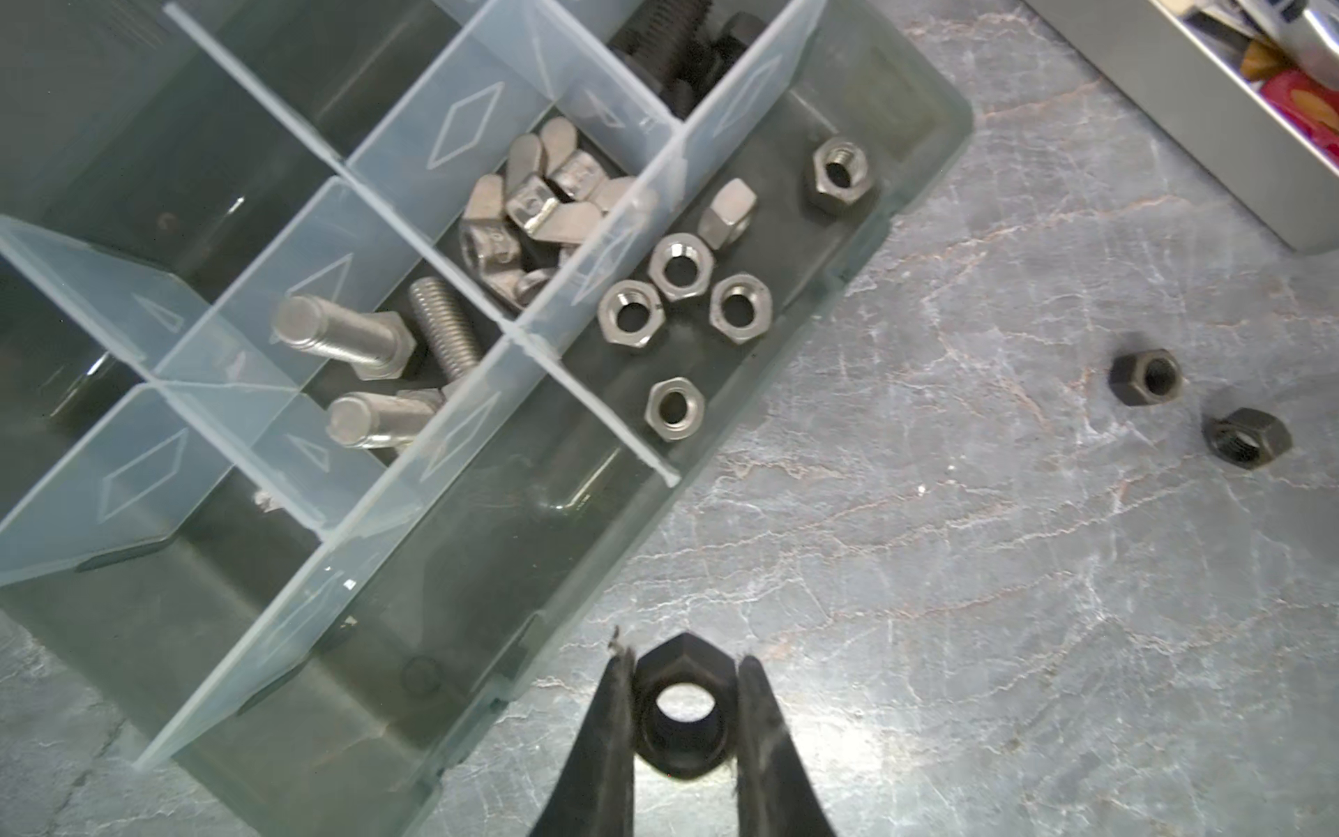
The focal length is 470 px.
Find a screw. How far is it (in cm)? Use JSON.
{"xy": [369, 420], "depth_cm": 13.4}
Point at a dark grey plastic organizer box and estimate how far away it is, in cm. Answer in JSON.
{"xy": [155, 222], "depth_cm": 16.0}
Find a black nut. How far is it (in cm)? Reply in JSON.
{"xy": [699, 660], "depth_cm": 9.1}
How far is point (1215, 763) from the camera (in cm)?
20.4
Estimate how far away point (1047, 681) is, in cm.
19.9
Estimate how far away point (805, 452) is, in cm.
19.5
